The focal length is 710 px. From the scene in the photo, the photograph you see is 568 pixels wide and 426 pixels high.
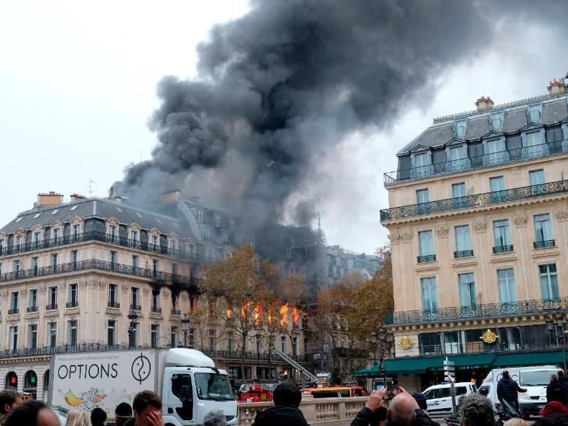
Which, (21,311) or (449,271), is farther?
(21,311)

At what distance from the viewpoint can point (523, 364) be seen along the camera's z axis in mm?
35874

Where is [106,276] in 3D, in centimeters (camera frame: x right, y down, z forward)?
(-1323, 477, 5252)

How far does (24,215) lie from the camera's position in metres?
59.3

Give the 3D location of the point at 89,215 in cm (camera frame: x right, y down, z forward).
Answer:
(-1481, 17, 5363)

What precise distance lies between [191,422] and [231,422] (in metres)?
1.13

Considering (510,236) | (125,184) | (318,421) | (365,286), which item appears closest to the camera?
(318,421)

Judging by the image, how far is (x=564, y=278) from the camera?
121 ft

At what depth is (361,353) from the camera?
6683 centimetres

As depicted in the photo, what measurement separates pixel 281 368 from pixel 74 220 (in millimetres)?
23733

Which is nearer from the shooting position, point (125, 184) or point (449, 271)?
point (449, 271)

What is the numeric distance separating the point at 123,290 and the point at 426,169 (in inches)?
997

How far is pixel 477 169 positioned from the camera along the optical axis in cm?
4007

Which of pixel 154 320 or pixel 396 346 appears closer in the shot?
pixel 396 346

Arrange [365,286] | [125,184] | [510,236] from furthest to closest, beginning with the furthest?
[125,184], [365,286], [510,236]

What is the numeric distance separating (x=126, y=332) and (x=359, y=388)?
69.3 feet

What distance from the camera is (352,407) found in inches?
968

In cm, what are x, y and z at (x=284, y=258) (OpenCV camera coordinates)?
(0, 424, 6611)

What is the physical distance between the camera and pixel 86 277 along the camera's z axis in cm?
5182

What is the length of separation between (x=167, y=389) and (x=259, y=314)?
35.4m

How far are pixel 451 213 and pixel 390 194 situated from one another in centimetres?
422

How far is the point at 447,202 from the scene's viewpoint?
4026 centimetres

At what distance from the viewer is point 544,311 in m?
36.4
